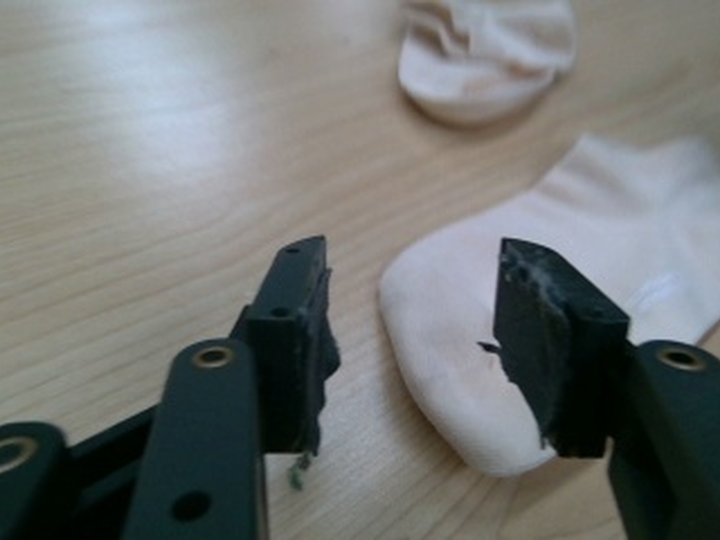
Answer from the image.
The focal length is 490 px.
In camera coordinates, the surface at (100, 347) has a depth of 14 cm.
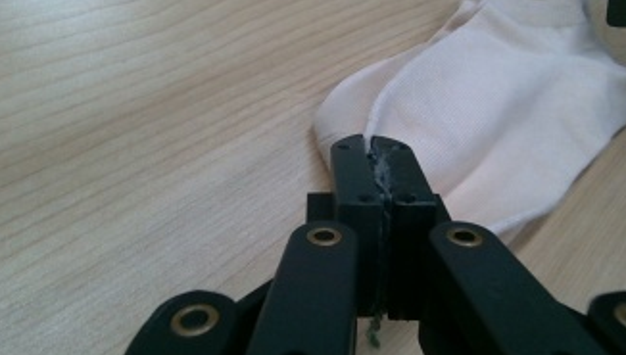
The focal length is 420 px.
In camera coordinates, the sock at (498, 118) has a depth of 16 cm.
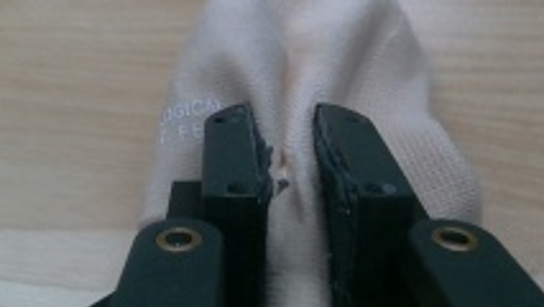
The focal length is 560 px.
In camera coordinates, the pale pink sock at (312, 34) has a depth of 13 cm.
